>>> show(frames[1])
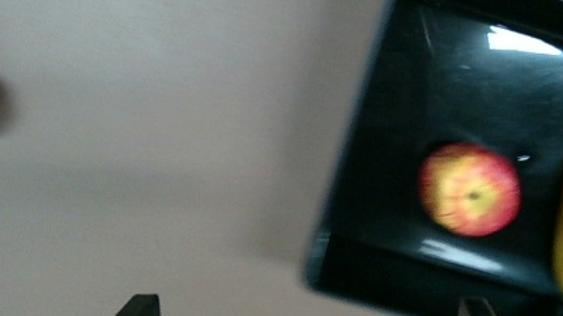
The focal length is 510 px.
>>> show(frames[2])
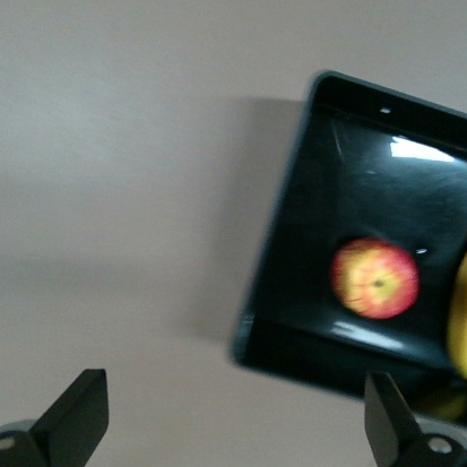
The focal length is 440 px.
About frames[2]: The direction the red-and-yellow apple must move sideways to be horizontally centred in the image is left.
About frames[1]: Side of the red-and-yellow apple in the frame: right.
